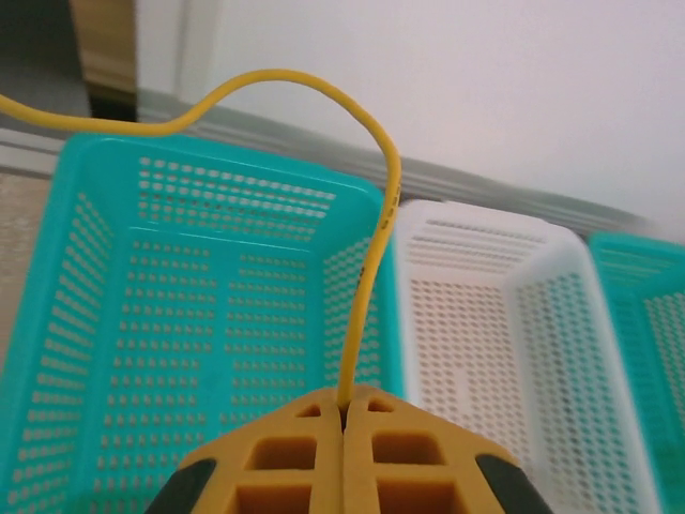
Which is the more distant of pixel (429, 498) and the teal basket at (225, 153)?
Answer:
The teal basket at (225, 153), it's more distant.
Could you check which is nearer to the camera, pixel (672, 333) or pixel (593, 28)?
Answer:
That's pixel (593, 28).
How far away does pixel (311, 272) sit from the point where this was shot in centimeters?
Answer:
The camera is 44.4cm from pixel (311, 272).
